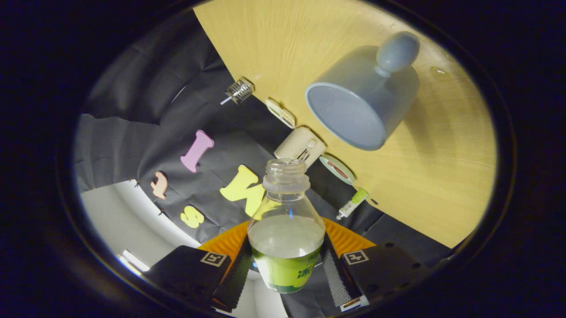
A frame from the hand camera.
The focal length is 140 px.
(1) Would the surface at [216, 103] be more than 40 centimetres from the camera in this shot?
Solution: Yes.
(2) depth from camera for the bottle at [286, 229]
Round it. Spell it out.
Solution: Nine centimetres.
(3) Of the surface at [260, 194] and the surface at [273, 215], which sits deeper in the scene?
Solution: The surface at [260, 194].
